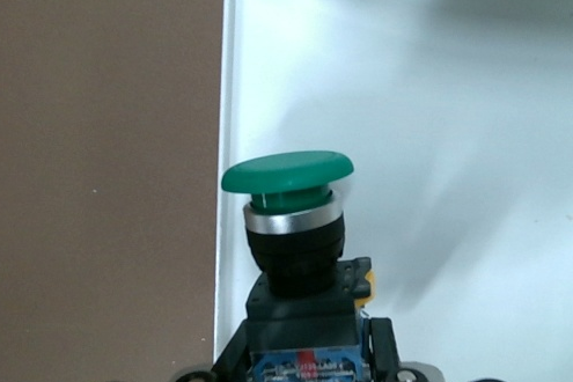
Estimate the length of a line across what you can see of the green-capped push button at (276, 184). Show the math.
Physical span ≈ 3.5 cm
Endpoints: (228, 191), (348, 174)
Span in pixels = sqrt((348 - 228)^2 + (191 - 174)^2) = 121 px
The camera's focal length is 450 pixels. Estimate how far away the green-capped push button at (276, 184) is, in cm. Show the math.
Distance = focal length * physical span / span in pixels = 450 * 3.5 / 121 = 13.0 cm
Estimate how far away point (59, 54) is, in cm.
23.5
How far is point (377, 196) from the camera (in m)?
0.232
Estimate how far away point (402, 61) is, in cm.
20.8
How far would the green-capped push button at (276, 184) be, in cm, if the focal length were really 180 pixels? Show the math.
Distance = focal length * physical span / span in pixels = 180 * 3.5 / 121 = 5.2 cm
